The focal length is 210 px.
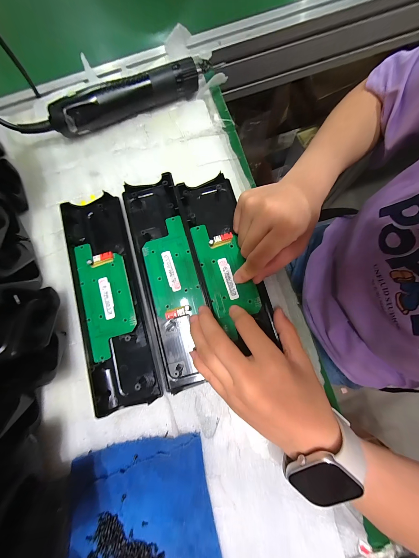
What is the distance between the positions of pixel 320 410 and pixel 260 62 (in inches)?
20.03

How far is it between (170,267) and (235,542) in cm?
28.5

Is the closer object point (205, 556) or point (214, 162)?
point (205, 556)

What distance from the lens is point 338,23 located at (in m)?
0.346

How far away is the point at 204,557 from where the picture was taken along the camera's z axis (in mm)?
179

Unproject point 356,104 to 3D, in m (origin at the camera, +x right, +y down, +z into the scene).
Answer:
(0.181, -0.211, 0.265)

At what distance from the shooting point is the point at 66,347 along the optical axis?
0.240 m

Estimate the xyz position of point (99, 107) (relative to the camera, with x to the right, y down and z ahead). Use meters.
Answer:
(-0.140, -0.216, 0.279)

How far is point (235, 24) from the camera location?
332 mm

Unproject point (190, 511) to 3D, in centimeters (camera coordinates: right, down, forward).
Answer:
(-1.9, 23.1, 19.0)

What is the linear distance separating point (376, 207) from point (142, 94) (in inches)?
12.61

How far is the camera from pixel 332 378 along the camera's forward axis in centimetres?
37.0

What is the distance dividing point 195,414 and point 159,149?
0.335m

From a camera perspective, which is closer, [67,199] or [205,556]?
[205,556]

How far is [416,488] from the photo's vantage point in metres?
0.162

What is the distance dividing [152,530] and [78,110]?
0.475 meters

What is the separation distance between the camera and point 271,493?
0.195 m

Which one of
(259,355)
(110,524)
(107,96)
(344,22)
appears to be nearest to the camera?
(259,355)

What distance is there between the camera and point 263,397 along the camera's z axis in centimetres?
15.2

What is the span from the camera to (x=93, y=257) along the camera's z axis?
0.244 meters

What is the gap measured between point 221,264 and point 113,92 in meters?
0.257

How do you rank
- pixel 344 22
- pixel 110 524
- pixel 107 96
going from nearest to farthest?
pixel 110 524 → pixel 107 96 → pixel 344 22
